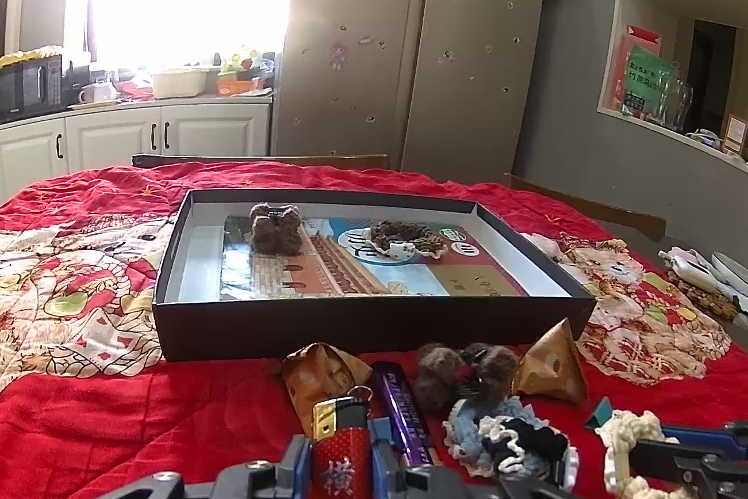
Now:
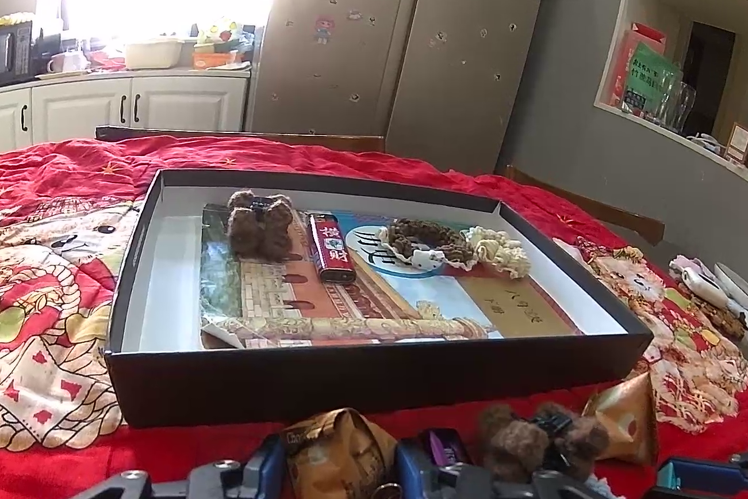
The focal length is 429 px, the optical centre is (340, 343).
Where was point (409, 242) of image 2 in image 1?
[388, 238]
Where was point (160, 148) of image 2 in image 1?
[190, 173]
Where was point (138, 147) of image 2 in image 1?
[171, 172]
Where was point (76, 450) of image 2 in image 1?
[128, 377]
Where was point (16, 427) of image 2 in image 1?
[84, 363]
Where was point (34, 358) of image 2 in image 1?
[98, 321]
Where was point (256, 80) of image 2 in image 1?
[277, 105]
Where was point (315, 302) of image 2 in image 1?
[307, 283]
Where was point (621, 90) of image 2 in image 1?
[621, 94]
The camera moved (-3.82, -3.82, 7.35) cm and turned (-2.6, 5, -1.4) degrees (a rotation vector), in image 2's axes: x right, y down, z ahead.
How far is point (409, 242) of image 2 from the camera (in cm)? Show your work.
Match in image 1: (388, 238)
Lens distortion: small
Corrected for the turn = (388, 238) rotated by (2.6, -5, 1.4) degrees = (354, 219)
Parallax in x = 354 - 409 = -55 px
Pixels from centre = 354 - 340 = 14 px
Depth = (focal length * move right - pixels from centre * move ahead) / parallax = (429 * (-3.82) - 14 * 7.35) / (-55) = (-1638.78 - 102.9) / (-55) = -1741.68 / (-55) = 31.7 cm
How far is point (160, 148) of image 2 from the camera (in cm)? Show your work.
Match in image 1: (190, 173)
Lens distortion: too large to triangulate
Depth ~ 45.8 cm
